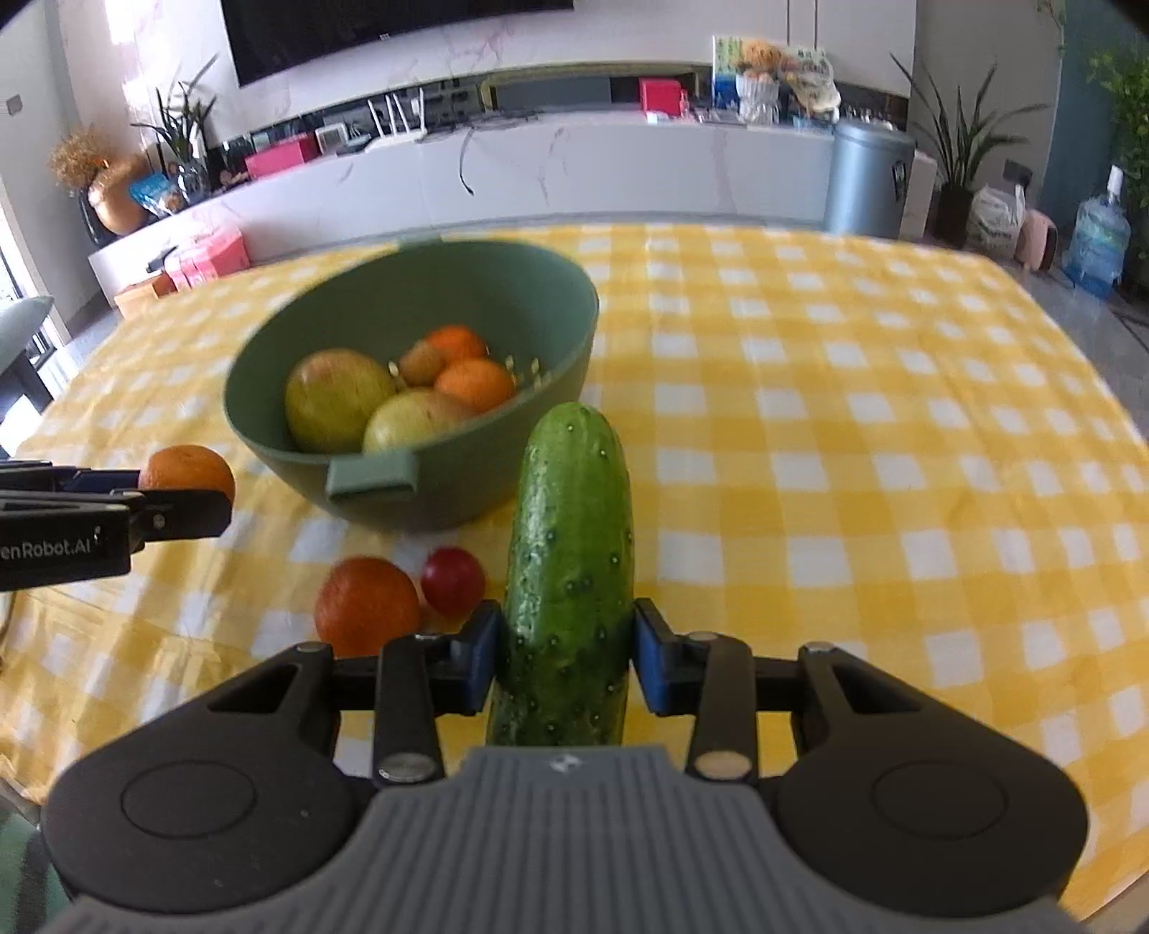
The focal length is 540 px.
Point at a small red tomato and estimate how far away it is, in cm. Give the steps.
Pixel: (452, 582)
Edges: (434, 609), (470, 554)
Size in pixels = √((470 - 434)² + (609 - 554)²) = 66 px
True size ≈ 2.8 cm
Distance = focal length · true size / size in pixels = 540 · 2.8 / 66 = 22.9 cm
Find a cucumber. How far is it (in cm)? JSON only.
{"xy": [564, 644], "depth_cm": 11.5}
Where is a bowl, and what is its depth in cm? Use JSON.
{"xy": [532, 303], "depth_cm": 30.9}
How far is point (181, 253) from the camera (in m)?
1.469
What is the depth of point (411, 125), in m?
1.492
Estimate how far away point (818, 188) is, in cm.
138.6
